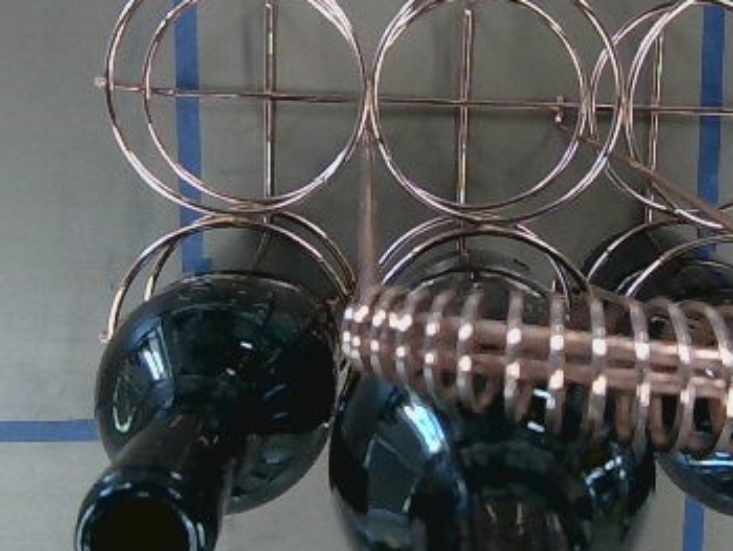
### Pixel (530, 455) is how far from the camera? Use inches. No need to be exact. Just the number.
7

### Distance from camera to pixel (729, 195) minus distance to pixel (581, 340): what is it? Use inches. No need to be exact. Just the number.
12

### Of pixel (101, 47) and pixel (162, 422), is the latter farther from the camera? Answer yes or no.
no

### Of pixel (706, 191) and pixel (520, 549), which sits deeper in the scene?
pixel (706, 191)

### How long would a straight line from pixel (581, 340) to pixel (729, 195) be? Use inches. No need to be exact. Just the number.
14

### Find the distance between pixel (530, 455) and pixel (101, 47). Use inches. No need to be exact. Just the number.
13

### I want to know how far pixel (706, 191) is from pixel (520, 549). Use inches. No need to be exact. Just the number.
13

